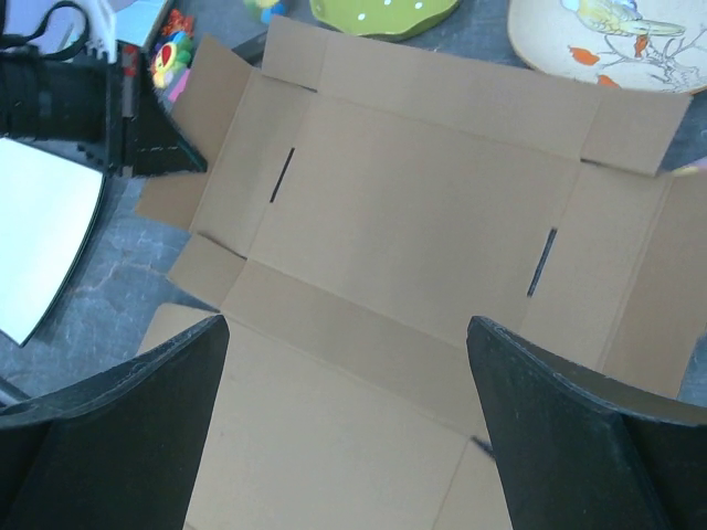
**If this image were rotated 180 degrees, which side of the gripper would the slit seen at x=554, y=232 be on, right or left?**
left

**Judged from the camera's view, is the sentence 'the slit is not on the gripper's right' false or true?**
false

